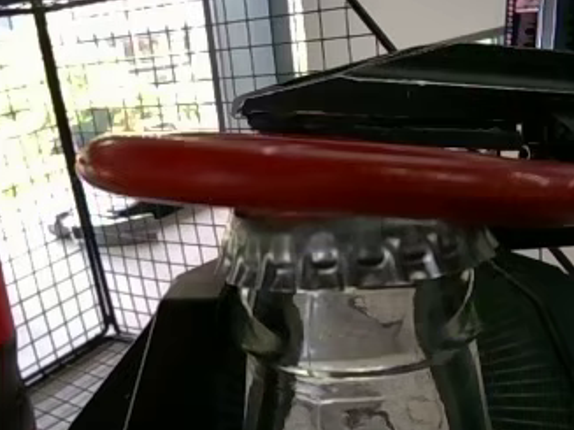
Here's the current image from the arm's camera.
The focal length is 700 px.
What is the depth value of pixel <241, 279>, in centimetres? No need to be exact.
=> roughly 7 cm
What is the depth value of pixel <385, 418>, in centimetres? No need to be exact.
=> roughly 7 cm
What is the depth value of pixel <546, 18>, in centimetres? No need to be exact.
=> roughly 14 cm
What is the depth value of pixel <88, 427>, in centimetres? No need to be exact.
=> roughly 7 cm
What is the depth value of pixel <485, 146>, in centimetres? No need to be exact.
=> roughly 12 cm
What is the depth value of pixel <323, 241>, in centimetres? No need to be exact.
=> roughly 7 cm
